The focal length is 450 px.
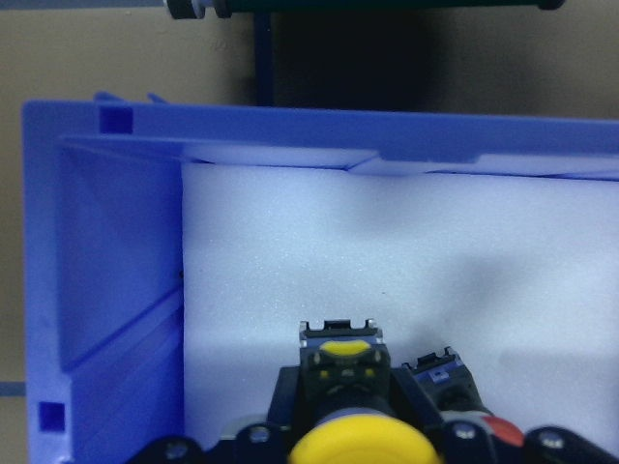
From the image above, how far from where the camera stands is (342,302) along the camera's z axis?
0.254m

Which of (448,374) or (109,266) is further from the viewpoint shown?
(448,374)

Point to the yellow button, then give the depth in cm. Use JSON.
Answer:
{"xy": [357, 448], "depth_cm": 10.7}

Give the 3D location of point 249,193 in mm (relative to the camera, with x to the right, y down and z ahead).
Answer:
(-35, -21, 248)

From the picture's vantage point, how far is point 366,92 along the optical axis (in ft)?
0.887

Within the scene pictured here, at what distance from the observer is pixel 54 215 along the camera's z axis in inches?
5.49

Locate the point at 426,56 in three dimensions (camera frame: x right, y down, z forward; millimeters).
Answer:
(68, -105, 268)

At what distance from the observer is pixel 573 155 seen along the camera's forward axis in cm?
13.7

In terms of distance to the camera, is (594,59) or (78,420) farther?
(594,59)

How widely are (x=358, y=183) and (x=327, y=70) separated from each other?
0.075 m

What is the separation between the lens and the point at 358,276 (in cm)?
25.3

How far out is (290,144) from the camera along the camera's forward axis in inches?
5.36

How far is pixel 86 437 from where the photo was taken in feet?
0.521

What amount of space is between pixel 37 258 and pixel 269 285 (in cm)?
13.1

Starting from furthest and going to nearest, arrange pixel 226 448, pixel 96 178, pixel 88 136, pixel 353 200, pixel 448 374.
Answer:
pixel 353 200, pixel 448 374, pixel 96 178, pixel 88 136, pixel 226 448

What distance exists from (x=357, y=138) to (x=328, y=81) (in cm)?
14.8

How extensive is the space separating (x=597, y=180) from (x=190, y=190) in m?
0.223

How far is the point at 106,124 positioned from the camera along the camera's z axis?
0.136m
